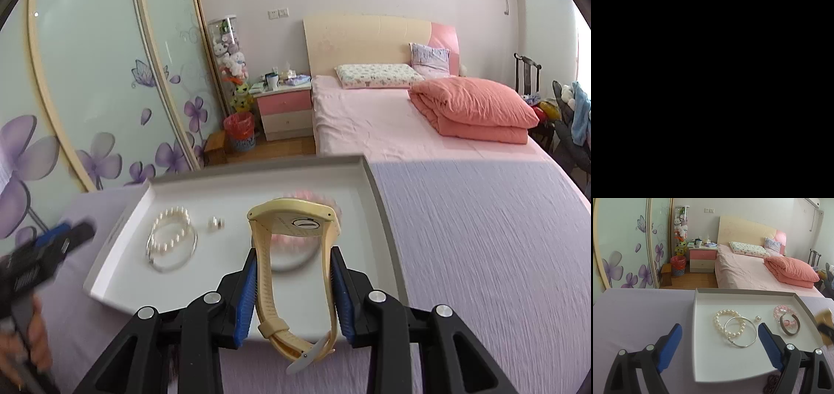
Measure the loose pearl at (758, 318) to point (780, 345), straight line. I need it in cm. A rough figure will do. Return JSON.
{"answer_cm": 18}

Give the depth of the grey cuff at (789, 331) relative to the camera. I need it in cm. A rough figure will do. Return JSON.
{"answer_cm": 21}

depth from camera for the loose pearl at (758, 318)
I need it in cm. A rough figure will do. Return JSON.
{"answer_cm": 24}

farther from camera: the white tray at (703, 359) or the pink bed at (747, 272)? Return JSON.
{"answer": "pink bed"}

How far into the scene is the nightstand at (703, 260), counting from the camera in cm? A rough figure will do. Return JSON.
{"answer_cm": 179}

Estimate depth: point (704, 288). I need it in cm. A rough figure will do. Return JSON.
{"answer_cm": 27}

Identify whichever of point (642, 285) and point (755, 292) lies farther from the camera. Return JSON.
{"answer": "point (642, 285)"}

